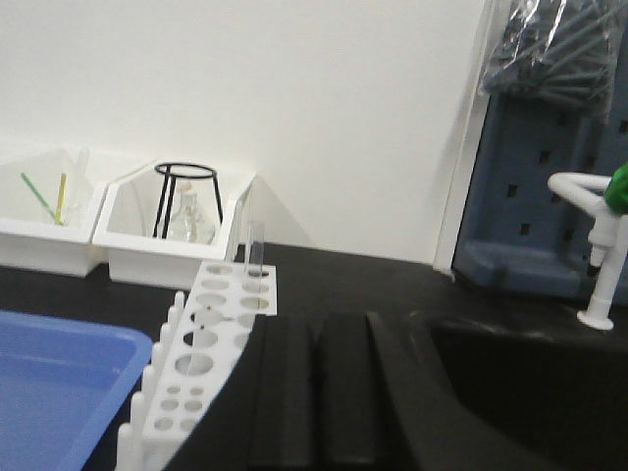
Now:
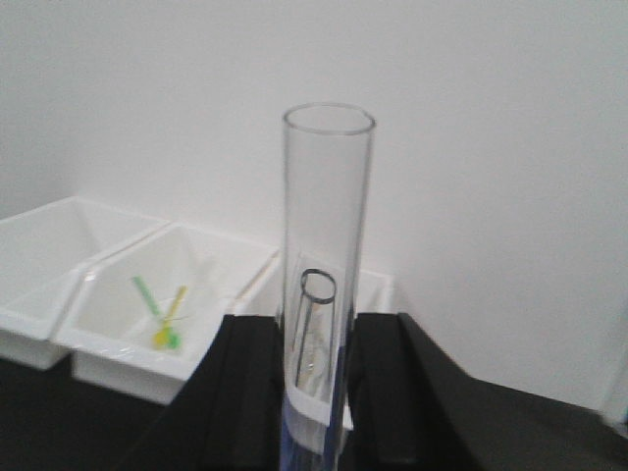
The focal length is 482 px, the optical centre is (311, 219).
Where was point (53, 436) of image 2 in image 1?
out of view
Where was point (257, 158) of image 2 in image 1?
[129, 78]
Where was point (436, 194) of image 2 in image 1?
[284, 97]
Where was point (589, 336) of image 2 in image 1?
[415, 202]
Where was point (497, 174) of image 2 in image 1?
[330, 75]
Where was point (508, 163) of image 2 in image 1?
[336, 65]
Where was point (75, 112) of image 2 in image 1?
out of view
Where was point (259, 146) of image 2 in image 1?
[129, 67]
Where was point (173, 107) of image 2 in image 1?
[46, 37]
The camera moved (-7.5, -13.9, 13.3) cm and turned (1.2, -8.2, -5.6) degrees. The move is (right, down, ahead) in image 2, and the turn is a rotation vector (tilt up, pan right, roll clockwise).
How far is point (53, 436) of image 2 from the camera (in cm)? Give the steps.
Same point in image 1: out of view, so can't triangulate
Estimated depth ≈ 43.7 cm
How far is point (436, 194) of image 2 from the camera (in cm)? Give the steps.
Same point in image 1: (284, 97)
Lens distortion: small
Without the rotation = (284, 97) rotated by (-1.2, 8.2, 5.6) degrees = (365, 109)
Shift in y = 109 − 194 = -85 px
Pixels from centre = 109 − 219 = -110 px
Depth = (focal length × move down − pixels from centre × move ahead) / shift = (482 × (-13.9) − (-110) × 13.3) / (-85) = (-6699.8 − (-1463)) / (-85) = -5236.8 / (-85) = 61.6 cm
